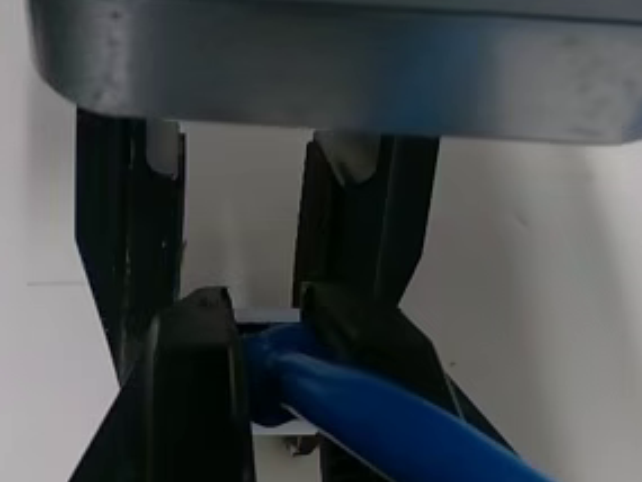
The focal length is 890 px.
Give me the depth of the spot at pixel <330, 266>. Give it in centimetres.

13.1 cm

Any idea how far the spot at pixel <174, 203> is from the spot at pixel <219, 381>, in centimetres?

4.7 cm

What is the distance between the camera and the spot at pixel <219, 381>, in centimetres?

7.4 cm

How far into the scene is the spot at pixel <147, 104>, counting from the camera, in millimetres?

68 mm

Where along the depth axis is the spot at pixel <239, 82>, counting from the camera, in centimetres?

6.8 cm

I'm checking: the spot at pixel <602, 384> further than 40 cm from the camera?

no

